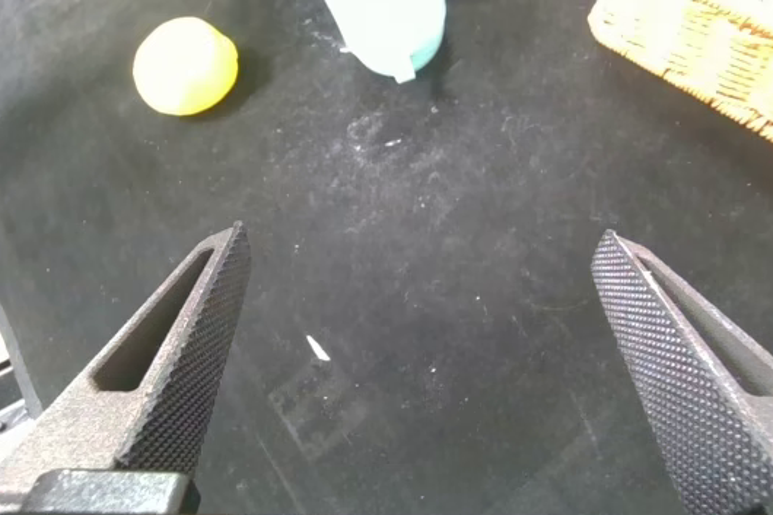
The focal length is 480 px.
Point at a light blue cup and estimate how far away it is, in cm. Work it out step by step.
Location: (391, 28)
Edge pixels: (344, 41), (441, 41)
Apparent size = 441 − 344 = 97 px
Actual size ≈ 6.8 cm
Depth = focal length × actual size ÷ apparent size = 480 × 6.8 ÷ 97 = 33.6 cm
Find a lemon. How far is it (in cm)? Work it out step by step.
Location: (187, 56)
Edge pixels: (133, 66), (237, 66)
Apparent size = 237 − 133 = 104 px
Actual size ≈ 8.0 cm
Depth = focal length × actual size ÷ apparent size = 480 × 8.0 ÷ 104 = 36.9 cm
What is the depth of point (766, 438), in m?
0.067
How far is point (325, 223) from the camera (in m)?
0.327
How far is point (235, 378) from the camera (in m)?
0.309
